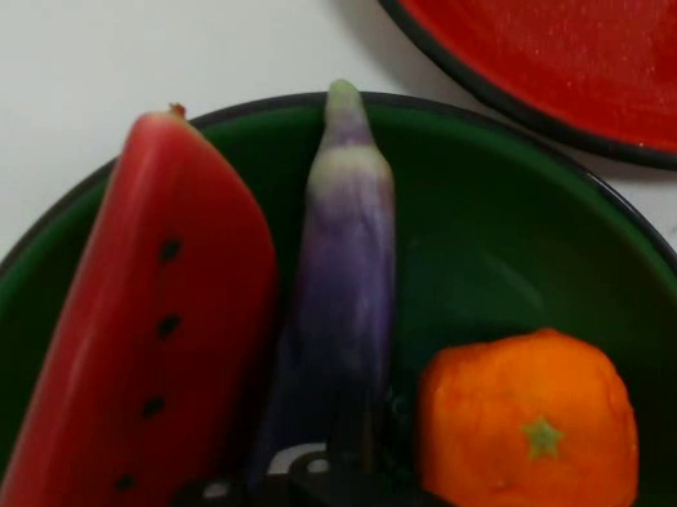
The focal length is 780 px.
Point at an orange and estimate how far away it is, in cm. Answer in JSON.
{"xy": [529, 417], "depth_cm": 17.2}
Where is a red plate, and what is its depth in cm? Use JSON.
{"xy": [645, 65], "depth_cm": 23.3}
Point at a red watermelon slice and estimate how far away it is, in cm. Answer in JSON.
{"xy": [143, 361], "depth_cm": 15.9}
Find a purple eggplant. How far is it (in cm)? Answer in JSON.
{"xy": [342, 284], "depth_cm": 18.9}
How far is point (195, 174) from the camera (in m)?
0.167
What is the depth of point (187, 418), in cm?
17.8
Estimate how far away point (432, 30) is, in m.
0.210
